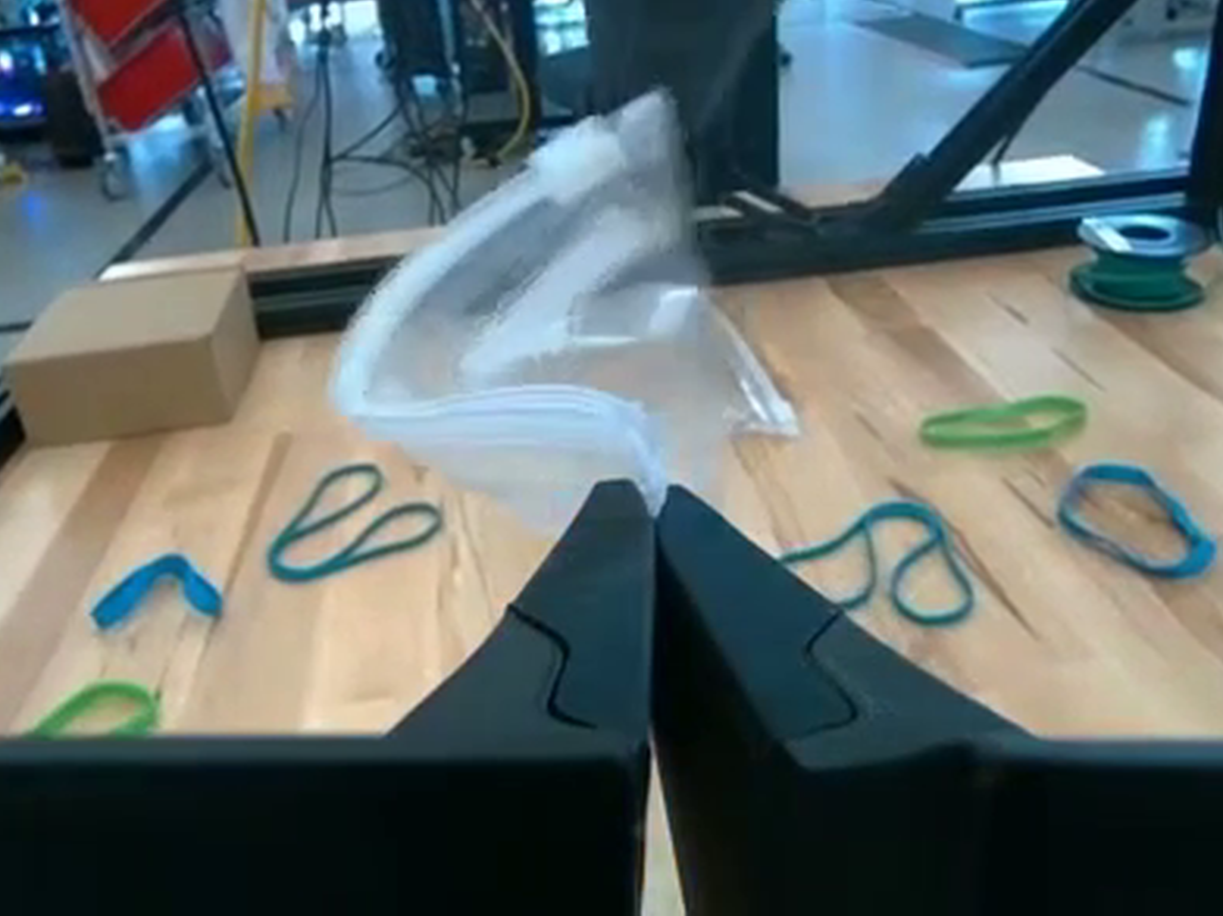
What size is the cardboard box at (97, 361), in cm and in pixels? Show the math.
Real size ≈ 13.0 cm
Edges: (4, 373), (258, 341)
Apparent size = √((258 - 4)² + (373 - 341)²) = 256 px
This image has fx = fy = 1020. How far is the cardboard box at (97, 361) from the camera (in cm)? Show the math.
Depth = focal length × real size / apparent size = 1020 × 13.0 / 256 = 51.8 cm
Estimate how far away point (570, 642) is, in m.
0.07
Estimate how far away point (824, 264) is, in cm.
63.3
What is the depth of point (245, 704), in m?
0.34
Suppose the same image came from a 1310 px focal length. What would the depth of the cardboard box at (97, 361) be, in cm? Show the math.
Depth = focal length × real size / apparent size = 1310 × 13.0 / 256 = 66.5 cm
